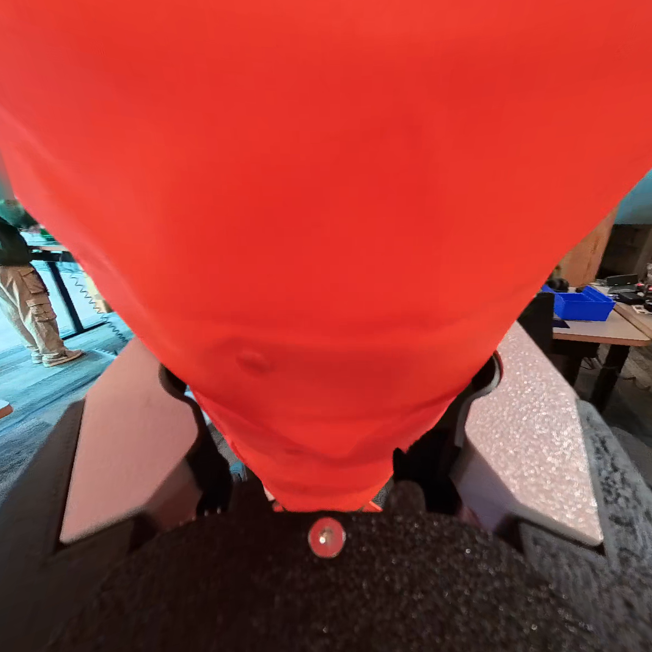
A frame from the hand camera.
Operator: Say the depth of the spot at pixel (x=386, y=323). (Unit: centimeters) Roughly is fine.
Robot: 7 centimeters
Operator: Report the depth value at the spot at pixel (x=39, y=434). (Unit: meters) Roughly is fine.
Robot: 2.00 meters
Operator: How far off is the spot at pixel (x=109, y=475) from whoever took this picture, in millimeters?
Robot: 63 millimeters
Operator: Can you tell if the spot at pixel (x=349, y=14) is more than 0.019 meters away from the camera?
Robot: yes
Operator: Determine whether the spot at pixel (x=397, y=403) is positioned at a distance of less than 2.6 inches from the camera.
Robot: no
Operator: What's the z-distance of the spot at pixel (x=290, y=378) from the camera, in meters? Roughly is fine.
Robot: 0.08 meters
